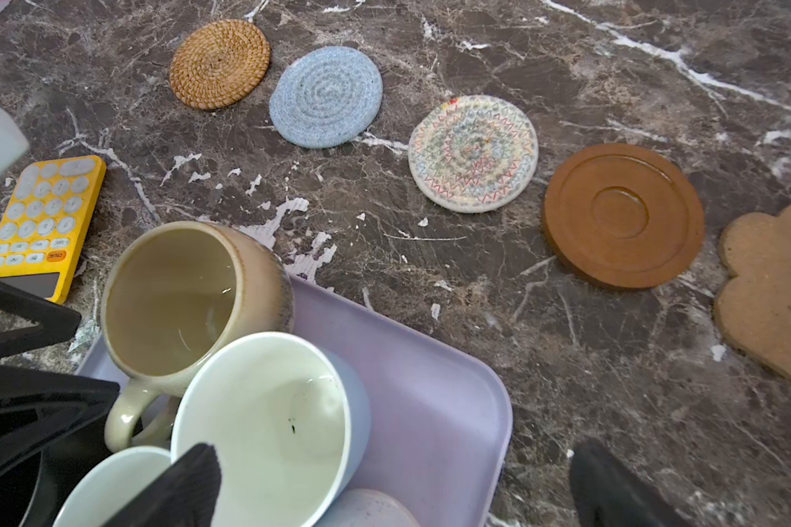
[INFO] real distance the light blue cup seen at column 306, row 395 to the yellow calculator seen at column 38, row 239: 27.7cm
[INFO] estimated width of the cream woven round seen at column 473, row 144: 10.5cm
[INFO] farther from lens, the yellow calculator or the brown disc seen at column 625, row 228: the yellow calculator
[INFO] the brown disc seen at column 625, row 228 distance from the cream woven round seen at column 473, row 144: 13.0cm
